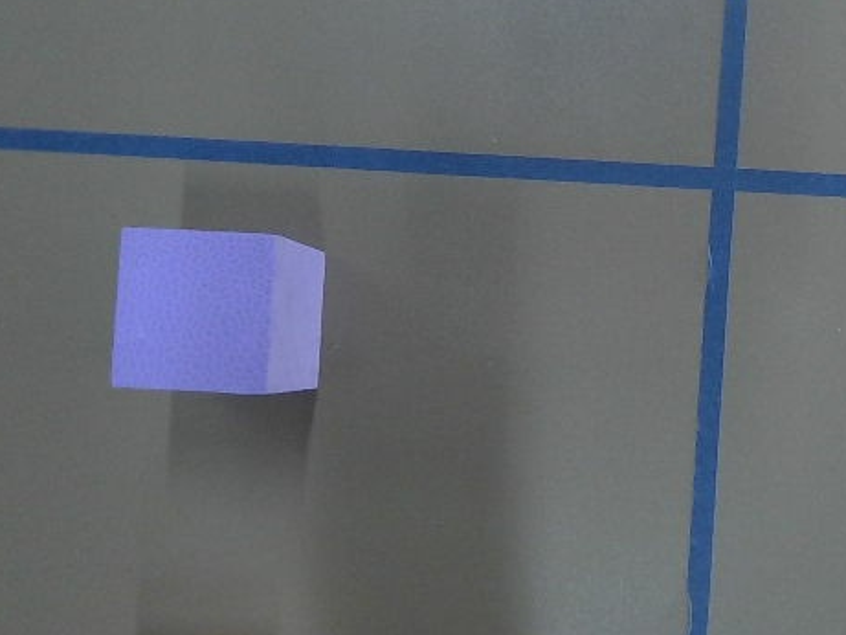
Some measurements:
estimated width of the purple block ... 8cm
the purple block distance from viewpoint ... 32cm
